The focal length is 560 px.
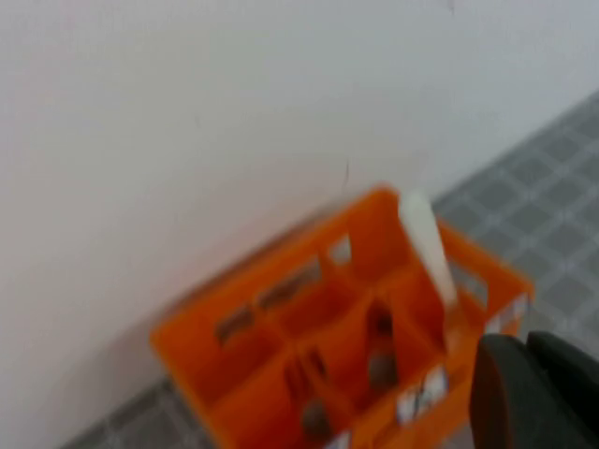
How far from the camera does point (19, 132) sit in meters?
0.30

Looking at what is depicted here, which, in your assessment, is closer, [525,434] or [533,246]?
[525,434]

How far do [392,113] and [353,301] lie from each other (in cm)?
15.2

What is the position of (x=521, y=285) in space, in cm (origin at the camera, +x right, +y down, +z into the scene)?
(14.5, 3.5, 36.5)

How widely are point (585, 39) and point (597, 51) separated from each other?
0.04 metres

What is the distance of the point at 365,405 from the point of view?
1.456ft

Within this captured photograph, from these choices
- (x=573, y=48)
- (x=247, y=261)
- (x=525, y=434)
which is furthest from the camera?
(x=573, y=48)

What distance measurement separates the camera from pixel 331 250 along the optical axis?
0.44 metres

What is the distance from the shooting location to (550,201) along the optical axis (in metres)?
0.55

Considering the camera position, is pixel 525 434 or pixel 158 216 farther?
pixel 158 216

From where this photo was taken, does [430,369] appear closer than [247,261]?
Yes

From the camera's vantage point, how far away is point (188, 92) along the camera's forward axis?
338 mm

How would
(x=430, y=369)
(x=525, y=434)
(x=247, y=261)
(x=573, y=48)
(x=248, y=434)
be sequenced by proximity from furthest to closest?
1. (x=573, y=48)
2. (x=247, y=261)
3. (x=248, y=434)
4. (x=430, y=369)
5. (x=525, y=434)

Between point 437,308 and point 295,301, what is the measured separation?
0.11 m

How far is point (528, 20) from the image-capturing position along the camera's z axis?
47.3cm

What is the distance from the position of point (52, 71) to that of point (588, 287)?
437 millimetres

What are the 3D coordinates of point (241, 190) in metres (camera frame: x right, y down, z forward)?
(-0.039, -0.030, 0.409)

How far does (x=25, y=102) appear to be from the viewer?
290 mm

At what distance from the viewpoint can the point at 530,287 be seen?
0.36 metres

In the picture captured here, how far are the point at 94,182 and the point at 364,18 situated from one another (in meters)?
0.20

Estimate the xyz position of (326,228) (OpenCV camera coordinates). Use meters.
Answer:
(0.023, -0.003, 0.428)

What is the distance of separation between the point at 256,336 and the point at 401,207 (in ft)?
0.49

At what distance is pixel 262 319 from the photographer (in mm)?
413
